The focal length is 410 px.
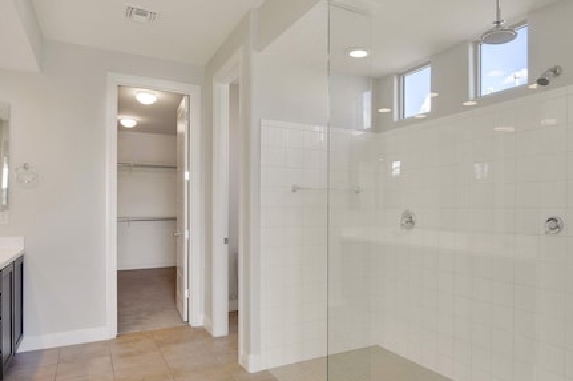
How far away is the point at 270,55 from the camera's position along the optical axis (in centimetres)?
307

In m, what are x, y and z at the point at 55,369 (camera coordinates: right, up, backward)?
(-1.67, -1.31, -3.11)

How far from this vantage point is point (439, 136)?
8.83ft

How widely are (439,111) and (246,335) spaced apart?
6.88 feet

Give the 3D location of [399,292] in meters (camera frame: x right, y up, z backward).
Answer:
(0.82, -0.74, -2.89)

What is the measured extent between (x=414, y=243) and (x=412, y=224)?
132mm

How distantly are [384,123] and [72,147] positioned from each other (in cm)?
267

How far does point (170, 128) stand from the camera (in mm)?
7303

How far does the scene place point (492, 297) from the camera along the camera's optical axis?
2.40m

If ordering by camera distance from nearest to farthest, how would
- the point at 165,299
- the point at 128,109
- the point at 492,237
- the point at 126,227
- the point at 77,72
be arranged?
the point at 492,237 → the point at 77,72 → the point at 165,299 → the point at 128,109 → the point at 126,227

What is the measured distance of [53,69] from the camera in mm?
3689

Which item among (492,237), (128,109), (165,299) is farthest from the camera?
(128,109)

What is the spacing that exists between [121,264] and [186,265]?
3.95 metres

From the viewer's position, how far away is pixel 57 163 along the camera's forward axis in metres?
3.69

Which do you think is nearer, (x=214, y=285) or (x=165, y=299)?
(x=214, y=285)

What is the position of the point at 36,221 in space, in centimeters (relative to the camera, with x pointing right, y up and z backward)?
(-206, -27, -362)

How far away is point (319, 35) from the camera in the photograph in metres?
2.82

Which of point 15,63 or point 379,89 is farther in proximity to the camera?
point 15,63

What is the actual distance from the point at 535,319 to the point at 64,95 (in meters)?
3.92

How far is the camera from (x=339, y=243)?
2765 millimetres

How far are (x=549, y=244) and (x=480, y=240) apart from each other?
0.42 meters

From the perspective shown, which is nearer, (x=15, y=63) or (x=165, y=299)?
(x=15, y=63)

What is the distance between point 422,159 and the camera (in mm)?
2759
